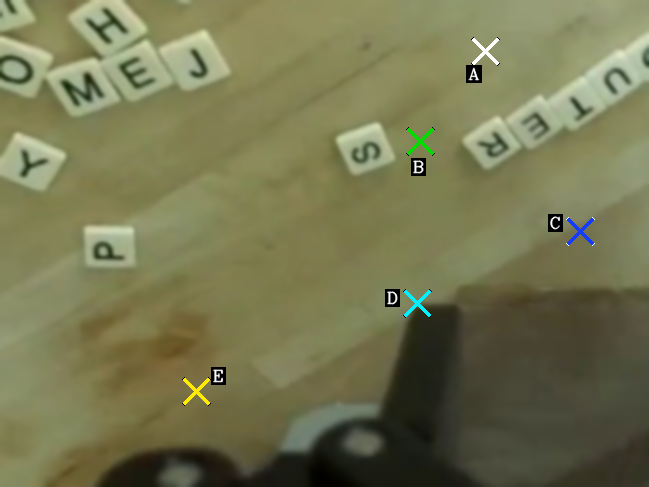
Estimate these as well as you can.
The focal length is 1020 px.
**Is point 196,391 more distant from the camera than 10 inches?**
Yep

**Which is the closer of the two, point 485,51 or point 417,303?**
Point 485,51

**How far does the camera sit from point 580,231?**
17.9 inches

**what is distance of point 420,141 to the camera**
16.4 inches

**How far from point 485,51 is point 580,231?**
4.2 inches

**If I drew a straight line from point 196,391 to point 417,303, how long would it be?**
4.3 inches

